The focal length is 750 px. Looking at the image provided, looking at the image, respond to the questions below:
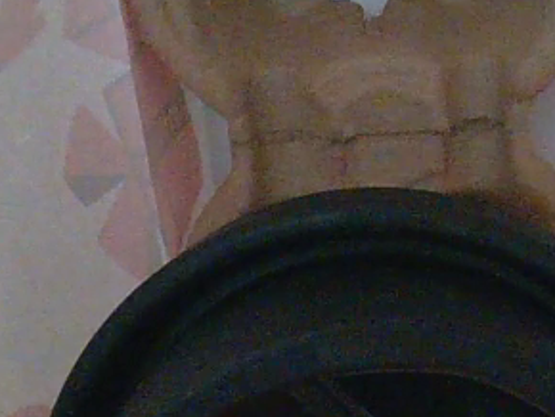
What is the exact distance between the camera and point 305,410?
7.8cm

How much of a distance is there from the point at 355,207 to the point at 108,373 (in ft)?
0.118

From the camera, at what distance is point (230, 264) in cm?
8.7

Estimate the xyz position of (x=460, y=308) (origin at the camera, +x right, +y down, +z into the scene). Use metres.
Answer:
(0.019, 0.010, 0.075)

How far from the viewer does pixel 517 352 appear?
7.0 cm

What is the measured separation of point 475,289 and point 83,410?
4.9 cm

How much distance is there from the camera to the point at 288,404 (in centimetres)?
7.9

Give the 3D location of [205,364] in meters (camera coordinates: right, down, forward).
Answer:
(-0.007, 0.016, 0.077)

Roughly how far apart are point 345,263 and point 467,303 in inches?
0.60

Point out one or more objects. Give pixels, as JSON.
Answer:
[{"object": "takeout coffee", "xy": [391, 373]}, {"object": "brown cardboard carrier", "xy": [368, 10]}]

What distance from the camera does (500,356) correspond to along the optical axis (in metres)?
0.069

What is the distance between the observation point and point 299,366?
7.1cm

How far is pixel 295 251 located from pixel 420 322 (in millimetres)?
19

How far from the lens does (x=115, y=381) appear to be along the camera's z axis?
9.2 cm

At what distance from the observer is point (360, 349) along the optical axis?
7.1 centimetres
